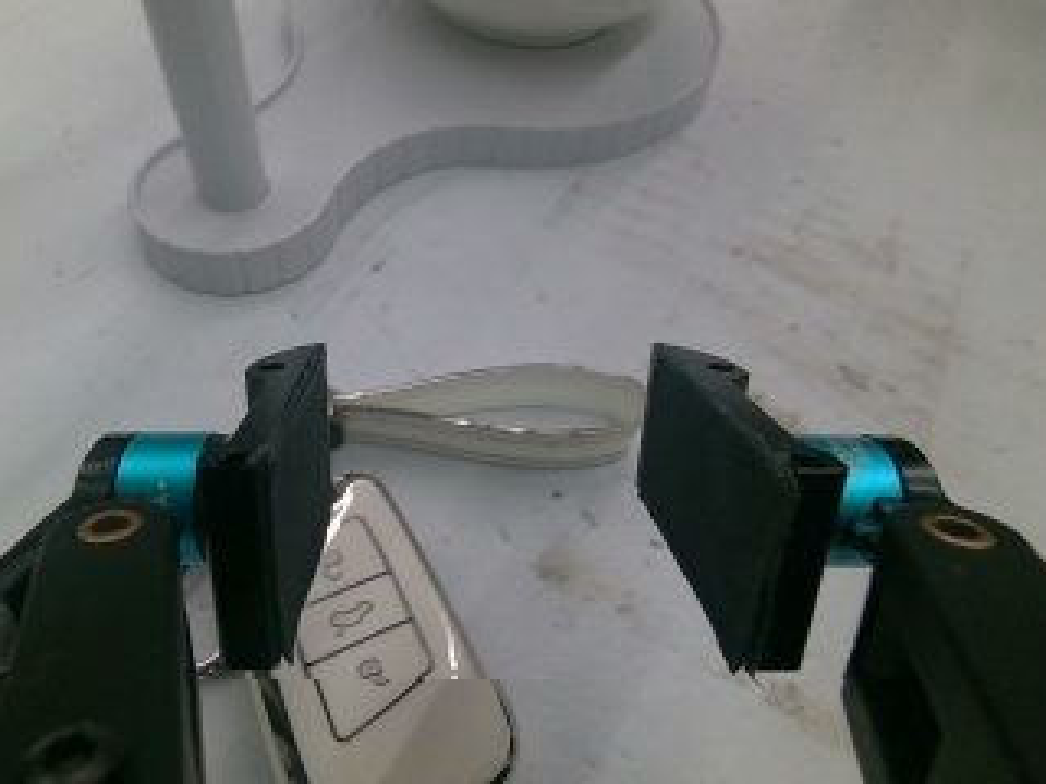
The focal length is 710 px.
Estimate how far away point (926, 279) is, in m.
0.221
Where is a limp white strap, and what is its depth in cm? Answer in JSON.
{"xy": [416, 416], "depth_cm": 16.6}
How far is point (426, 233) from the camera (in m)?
0.218
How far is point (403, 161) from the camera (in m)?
0.227
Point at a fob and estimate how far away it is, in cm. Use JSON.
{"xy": [384, 710], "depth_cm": 12.5}
